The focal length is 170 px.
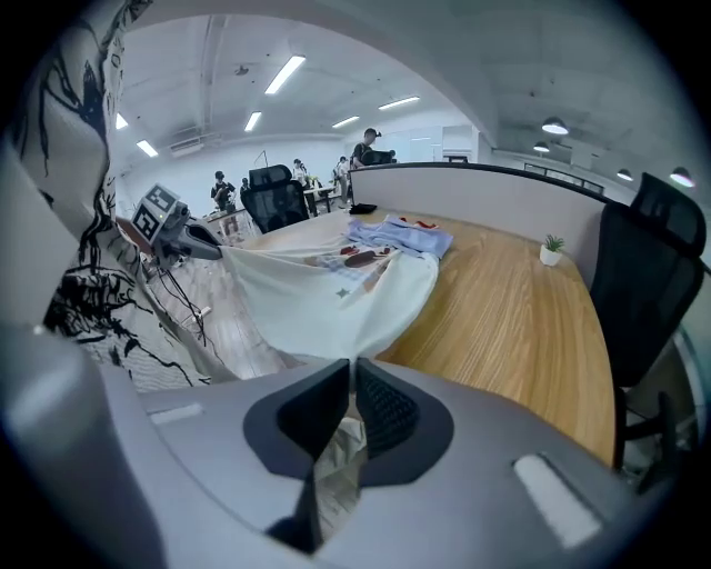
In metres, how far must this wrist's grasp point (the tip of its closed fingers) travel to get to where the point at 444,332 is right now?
0.189

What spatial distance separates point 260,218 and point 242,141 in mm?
5082

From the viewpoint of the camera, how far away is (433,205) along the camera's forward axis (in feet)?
2.523

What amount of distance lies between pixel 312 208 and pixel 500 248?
442.5 centimetres

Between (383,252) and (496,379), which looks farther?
(383,252)

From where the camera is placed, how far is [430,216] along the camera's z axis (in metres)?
0.788

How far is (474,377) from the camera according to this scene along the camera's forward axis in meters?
0.165

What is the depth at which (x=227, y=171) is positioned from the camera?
3.645m

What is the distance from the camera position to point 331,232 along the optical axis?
67.7 centimetres

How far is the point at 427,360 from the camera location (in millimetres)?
198

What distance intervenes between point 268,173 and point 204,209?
432.0 centimetres

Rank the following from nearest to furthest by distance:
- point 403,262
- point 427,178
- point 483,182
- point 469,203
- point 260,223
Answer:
point 403,262 → point 483,182 → point 469,203 → point 427,178 → point 260,223

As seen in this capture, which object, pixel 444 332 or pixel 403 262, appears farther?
pixel 403 262

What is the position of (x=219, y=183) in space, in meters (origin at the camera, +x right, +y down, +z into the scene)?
(-3.000, -2.058, 2.806)

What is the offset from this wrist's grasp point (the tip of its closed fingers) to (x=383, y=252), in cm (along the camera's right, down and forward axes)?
(8.0, -11.8, 32.8)

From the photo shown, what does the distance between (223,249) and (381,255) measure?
35.3 cm

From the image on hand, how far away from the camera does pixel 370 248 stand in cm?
46.5

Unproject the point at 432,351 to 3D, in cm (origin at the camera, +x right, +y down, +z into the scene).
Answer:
(10.5, 10.1, 20.8)

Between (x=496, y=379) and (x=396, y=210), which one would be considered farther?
(x=396, y=210)

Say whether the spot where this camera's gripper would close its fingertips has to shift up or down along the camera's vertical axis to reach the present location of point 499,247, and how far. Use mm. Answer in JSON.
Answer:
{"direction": "up", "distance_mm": 153}

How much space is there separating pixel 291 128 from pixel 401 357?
260.59 inches

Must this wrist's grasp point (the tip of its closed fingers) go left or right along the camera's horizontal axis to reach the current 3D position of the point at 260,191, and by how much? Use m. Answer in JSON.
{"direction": "left", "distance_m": 0.706}

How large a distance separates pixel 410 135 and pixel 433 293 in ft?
18.947

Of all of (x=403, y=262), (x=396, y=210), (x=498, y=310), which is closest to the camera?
(x=498, y=310)

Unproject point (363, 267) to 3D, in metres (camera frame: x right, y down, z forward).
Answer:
(0.018, -0.023, 0.379)

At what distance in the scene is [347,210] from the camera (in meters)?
1.014

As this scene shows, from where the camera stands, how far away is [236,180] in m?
3.881
